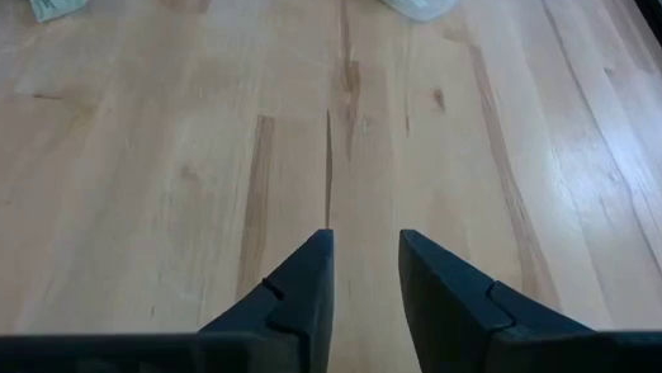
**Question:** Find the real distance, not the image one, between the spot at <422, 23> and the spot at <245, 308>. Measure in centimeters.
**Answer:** 32.7 centimeters

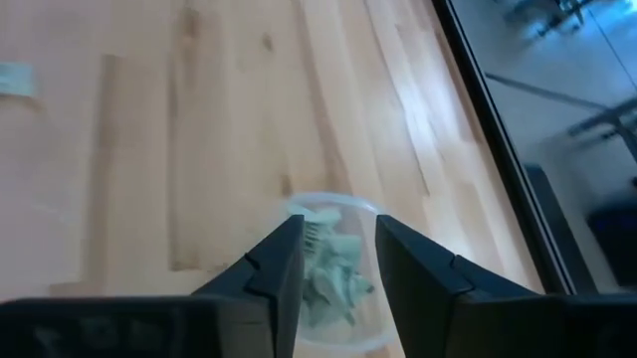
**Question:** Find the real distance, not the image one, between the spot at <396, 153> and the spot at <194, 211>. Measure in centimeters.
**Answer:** 19.5 centimeters

